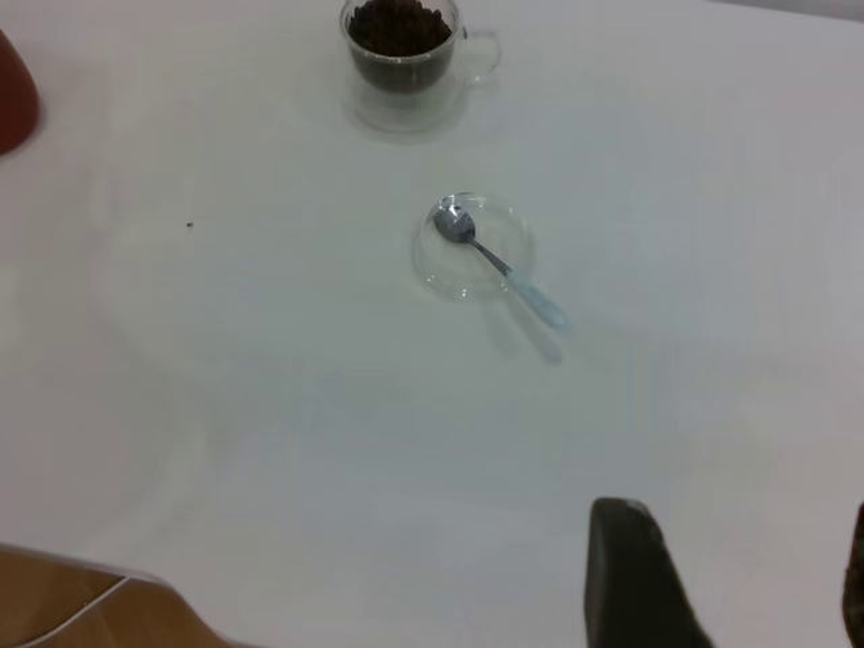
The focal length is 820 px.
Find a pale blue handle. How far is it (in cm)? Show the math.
Pixel: (542, 304)
Endpoints: (510, 273), (565, 328)
Apparent size = √((565 − 510)² + (328 − 273)²) = 78 px
Real size ≈ 5.5 cm
Distance from the camera = focal length × real size / apparent size = 820 × 5.5 / 78 = 57.8 cm
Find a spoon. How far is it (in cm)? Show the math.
Pixel: (454, 223)
Endpoints: (440, 210), (559, 328)
Apparent size = √((559 − 440)² + (328 − 210)²) = 168 px
Real size ≈ 12.1 cm
Distance from the camera = focal length × real size / apparent size = 820 × 12.1 / 168 = 59.1 cm
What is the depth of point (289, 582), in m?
0.455
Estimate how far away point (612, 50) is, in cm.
67.8
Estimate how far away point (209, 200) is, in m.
0.593
